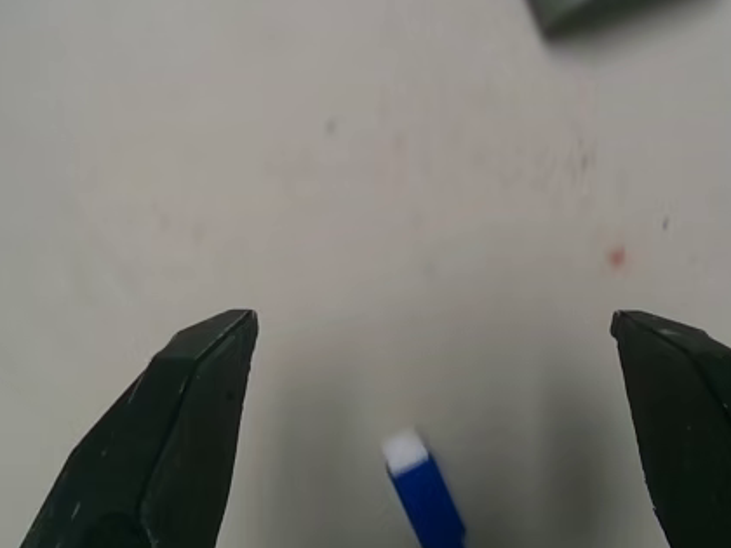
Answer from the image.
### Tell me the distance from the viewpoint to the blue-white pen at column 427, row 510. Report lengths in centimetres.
18.5 cm

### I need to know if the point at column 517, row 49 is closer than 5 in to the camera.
no

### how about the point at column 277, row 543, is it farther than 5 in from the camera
yes

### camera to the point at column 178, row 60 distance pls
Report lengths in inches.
7.2 in

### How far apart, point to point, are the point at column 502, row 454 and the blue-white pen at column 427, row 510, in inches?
1.0 in

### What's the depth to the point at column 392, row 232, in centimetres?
18.9 cm

